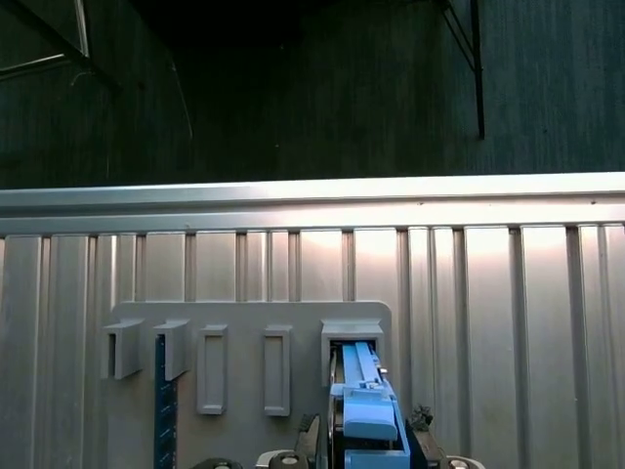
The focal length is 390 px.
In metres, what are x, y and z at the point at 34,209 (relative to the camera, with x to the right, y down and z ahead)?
(-0.212, -0.022, 0.292)

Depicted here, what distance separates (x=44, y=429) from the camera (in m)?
0.288

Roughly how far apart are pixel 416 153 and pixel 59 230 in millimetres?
925

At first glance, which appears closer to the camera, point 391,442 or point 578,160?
point 391,442

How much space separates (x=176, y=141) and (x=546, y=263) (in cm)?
105.8

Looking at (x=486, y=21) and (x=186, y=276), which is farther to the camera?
(x=486, y=21)

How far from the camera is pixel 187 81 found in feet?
3.688

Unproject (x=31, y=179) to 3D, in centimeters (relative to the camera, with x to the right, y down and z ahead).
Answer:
(-84.8, -17.9, 115.6)

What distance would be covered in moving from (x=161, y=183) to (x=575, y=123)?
45.68 inches

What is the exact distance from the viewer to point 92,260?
0.292 m

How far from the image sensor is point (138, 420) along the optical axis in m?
0.277

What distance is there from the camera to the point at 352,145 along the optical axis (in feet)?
3.502

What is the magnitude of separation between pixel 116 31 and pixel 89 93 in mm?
204

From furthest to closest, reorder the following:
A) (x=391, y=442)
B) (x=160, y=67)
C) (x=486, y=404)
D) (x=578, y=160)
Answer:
(x=160, y=67) → (x=578, y=160) → (x=486, y=404) → (x=391, y=442)

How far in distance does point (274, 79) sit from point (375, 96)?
0.950 ft

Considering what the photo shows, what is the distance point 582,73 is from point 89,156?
1417 millimetres

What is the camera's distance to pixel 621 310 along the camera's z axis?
26.7cm

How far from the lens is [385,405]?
0.126 m

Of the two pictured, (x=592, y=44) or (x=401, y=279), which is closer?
(x=401, y=279)

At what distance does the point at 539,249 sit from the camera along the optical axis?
27.3 centimetres

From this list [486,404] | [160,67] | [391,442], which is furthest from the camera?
[160,67]

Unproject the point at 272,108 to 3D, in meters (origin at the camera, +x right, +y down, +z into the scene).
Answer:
(-0.111, -0.368, 1.095)

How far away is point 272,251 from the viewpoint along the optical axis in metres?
0.283
